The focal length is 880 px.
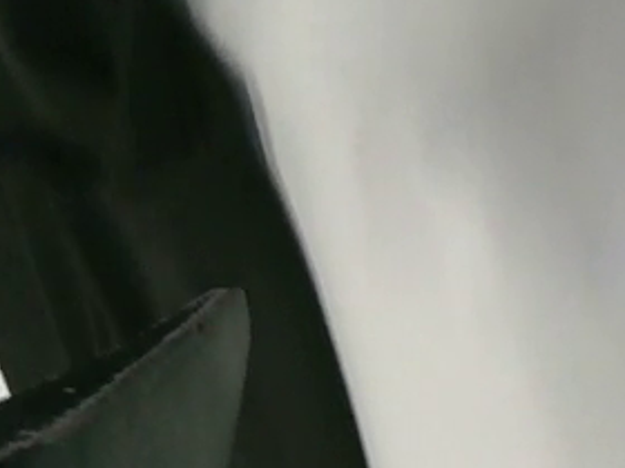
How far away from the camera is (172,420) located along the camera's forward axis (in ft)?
0.358

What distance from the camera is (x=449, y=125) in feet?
0.578

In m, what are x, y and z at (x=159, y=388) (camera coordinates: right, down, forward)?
(-0.017, 0.017, 0.104)

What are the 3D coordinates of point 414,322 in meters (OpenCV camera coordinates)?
(0.024, 0.020, 0.204)

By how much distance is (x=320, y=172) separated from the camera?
8.29 inches

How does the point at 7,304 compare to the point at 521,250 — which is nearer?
the point at 521,250

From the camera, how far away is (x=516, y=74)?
6.25 inches

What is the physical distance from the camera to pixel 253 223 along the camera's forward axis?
226 millimetres

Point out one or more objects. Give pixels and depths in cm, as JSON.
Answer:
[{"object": "black cloth", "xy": [59, 121], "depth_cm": 25.0}]

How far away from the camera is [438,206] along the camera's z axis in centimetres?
18.6

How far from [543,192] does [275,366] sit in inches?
3.93

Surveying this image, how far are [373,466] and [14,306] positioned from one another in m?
0.171

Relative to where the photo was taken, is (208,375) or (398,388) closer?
(208,375)

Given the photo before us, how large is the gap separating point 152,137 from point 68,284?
9.1cm

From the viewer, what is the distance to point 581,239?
0.526 ft

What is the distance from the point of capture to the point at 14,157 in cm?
29.4

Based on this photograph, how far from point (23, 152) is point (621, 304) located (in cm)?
20.1

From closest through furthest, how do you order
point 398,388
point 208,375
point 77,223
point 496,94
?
1. point 208,375
2. point 496,94
3. point 398,388
4. point 77,223
